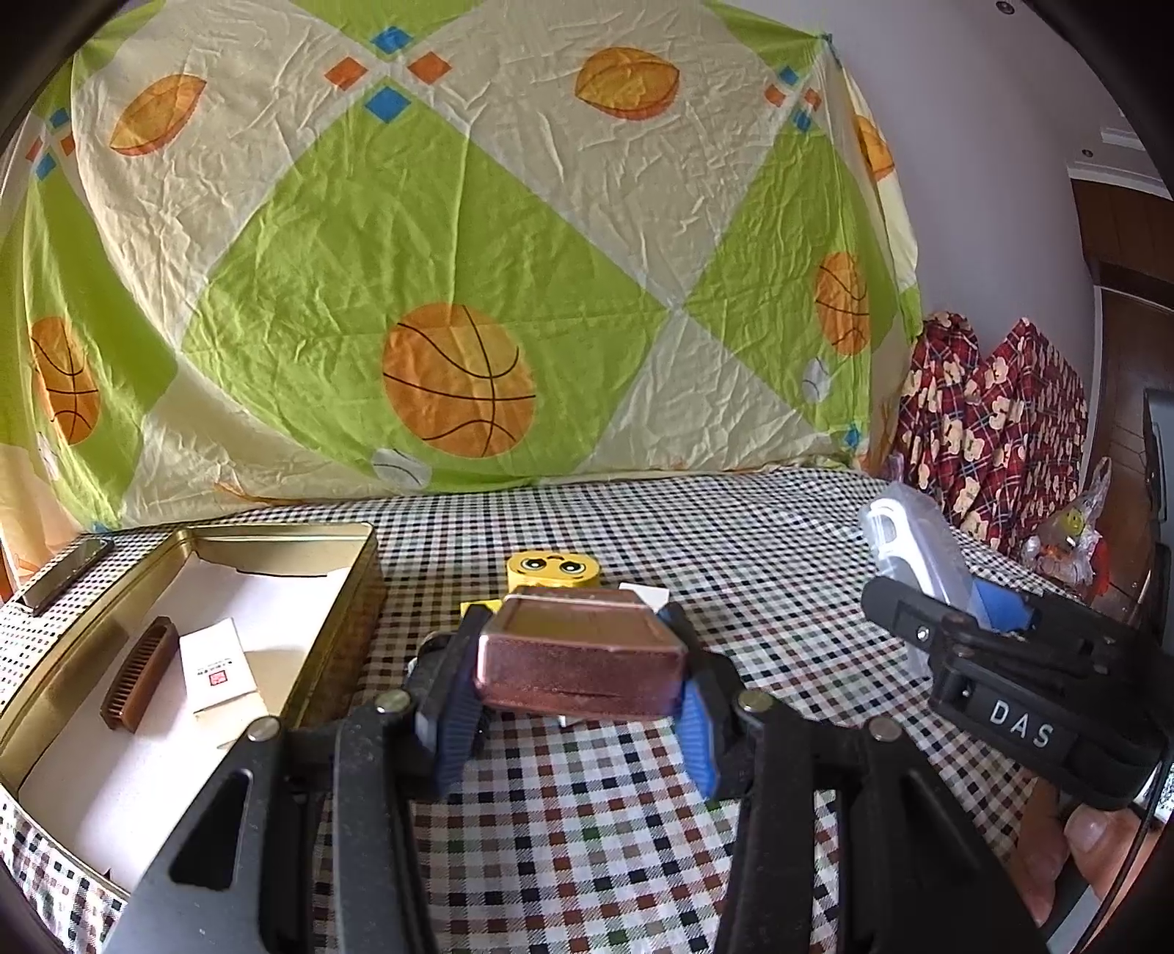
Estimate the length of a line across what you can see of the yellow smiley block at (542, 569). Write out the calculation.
Actual span ≈ 6.1 cm
Edges: (507, 572), (599, 565)
Apparent span = √((599 − 507)² + (572 − 565)²) = 92 px
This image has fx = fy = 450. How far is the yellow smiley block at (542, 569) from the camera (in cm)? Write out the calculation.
Depth = focal length × actual span ÷ apparent span = 450 × 6.1 ÷ 92 = 29.8 cm
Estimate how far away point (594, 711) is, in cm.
8.2
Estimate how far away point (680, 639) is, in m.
0.092
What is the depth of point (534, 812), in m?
0.155
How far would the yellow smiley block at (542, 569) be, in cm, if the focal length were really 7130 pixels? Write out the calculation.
Depth = focal length × actual span ÷ apparent span = 7130 × 6.1 ÷ 92 = 472.8 cm
